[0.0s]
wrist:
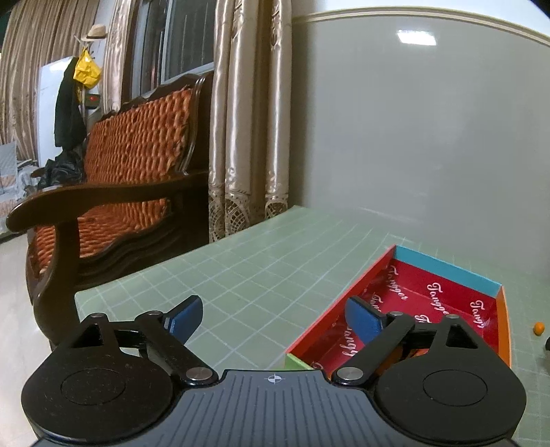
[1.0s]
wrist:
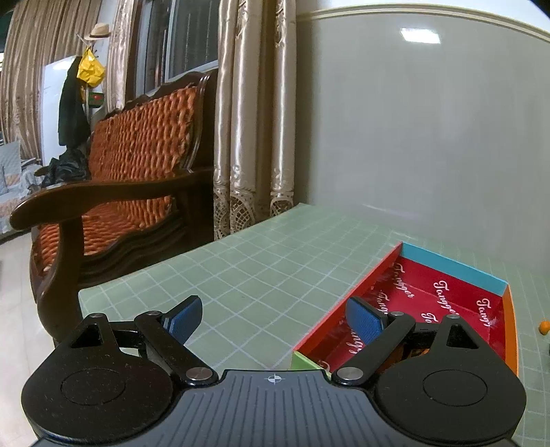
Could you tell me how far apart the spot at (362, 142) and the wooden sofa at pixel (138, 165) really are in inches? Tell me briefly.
approx 32.5in
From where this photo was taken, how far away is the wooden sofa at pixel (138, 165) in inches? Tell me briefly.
Depth: 35.1in.
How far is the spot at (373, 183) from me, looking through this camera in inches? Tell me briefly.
That's 22.3in.
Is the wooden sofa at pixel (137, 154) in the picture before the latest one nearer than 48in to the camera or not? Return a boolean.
true
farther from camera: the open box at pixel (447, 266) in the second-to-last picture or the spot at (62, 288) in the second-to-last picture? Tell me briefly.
That's the spot at (62, 288) in the second-to-last picture.
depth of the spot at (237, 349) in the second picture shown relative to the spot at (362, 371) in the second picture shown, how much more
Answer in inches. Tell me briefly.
Approximately 6.1in.
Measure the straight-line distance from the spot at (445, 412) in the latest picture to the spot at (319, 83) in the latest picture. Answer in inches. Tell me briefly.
Best guess: 27.0in.
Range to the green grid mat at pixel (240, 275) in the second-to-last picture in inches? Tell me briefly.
13.4in.
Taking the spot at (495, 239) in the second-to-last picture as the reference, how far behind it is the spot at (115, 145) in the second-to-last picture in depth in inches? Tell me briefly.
Roughly 25.9in.
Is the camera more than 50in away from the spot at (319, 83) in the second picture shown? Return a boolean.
false
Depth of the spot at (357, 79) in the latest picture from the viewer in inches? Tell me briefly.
Roughly 19.8in.
